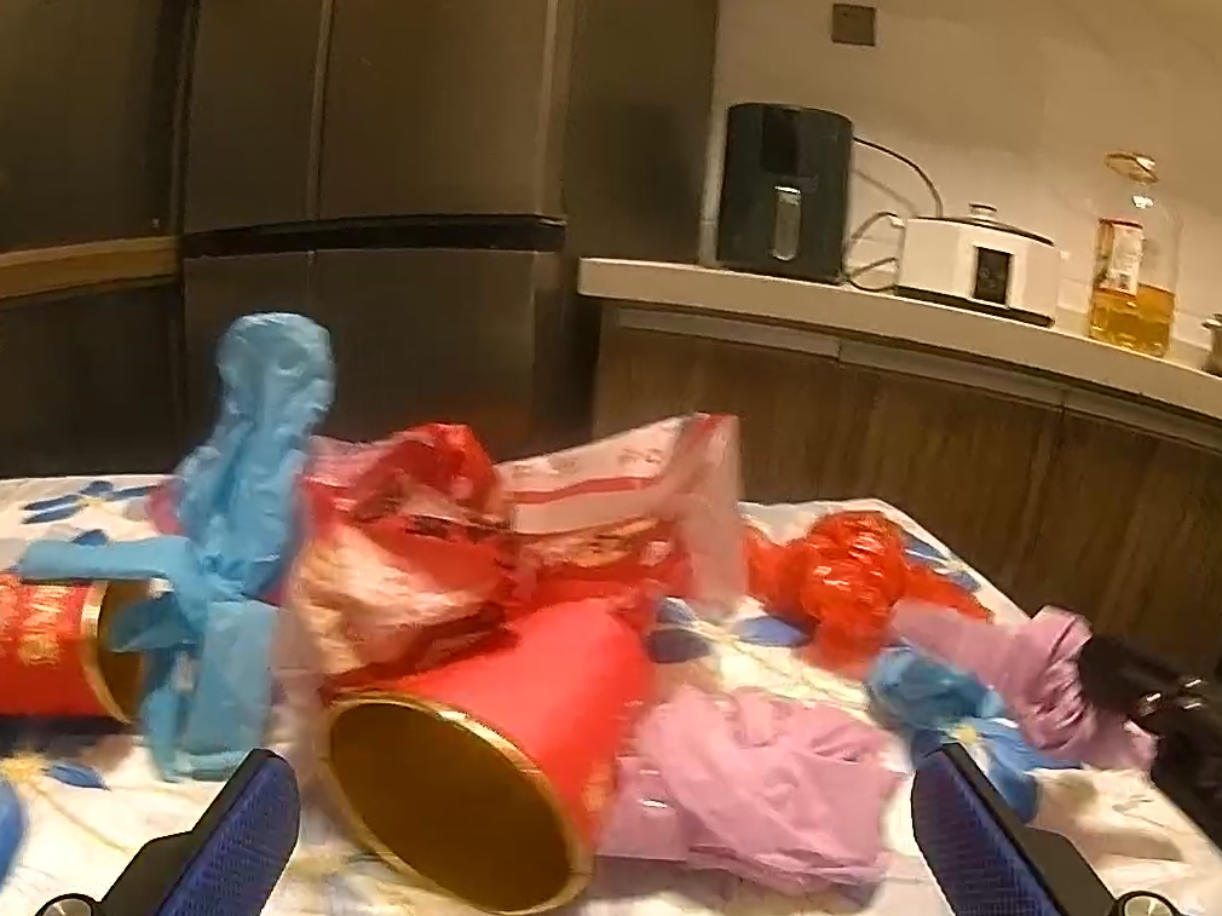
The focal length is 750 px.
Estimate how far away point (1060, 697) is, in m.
0.195
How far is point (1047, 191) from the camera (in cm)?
109.4
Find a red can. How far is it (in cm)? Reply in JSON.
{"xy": [4, 646], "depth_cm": 18.2}
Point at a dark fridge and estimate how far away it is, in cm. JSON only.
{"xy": [391, 126], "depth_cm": 82.9}
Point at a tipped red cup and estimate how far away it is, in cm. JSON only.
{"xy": [500, 731], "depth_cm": 16.5}
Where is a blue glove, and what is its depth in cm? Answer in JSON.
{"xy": [246, 537], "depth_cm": 23.1}
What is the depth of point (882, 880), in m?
0.200
